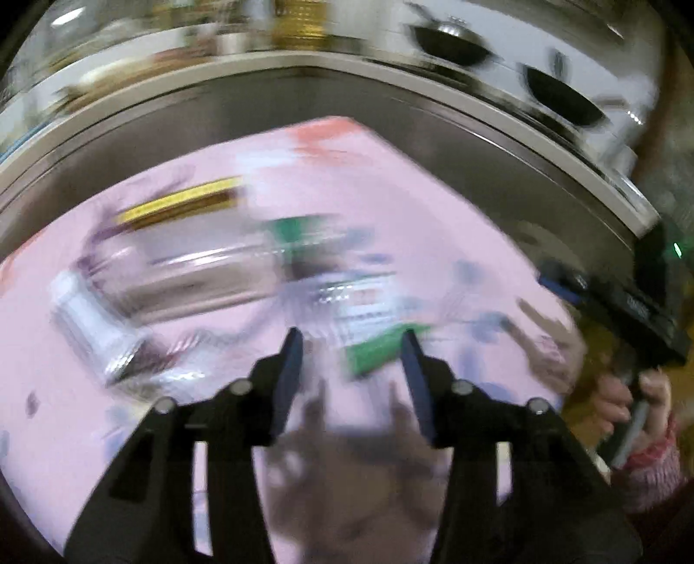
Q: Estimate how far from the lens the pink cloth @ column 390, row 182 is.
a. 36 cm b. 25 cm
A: a
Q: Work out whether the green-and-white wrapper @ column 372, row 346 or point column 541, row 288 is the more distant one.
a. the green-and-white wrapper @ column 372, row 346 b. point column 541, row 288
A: b
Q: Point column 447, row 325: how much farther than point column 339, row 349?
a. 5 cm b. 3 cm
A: b
